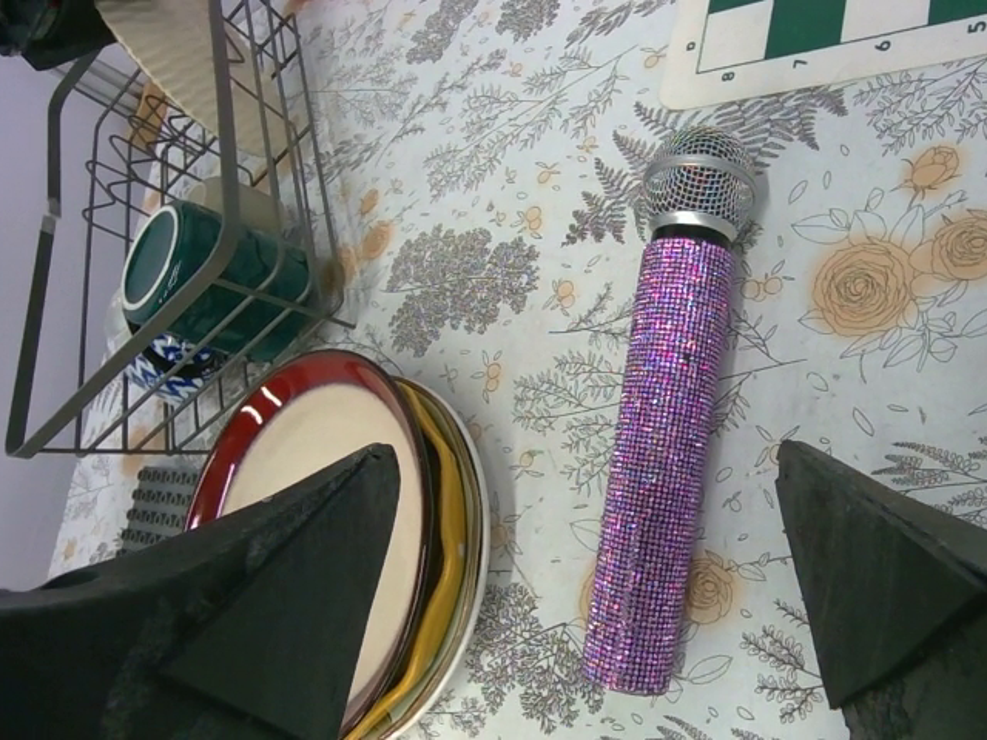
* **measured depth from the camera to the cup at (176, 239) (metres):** 0.39
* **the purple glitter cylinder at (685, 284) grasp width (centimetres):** 4
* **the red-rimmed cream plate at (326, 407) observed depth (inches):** 14
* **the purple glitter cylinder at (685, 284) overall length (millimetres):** 179
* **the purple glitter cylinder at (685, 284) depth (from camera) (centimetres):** 27
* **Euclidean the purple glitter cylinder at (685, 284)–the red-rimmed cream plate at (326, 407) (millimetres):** 210
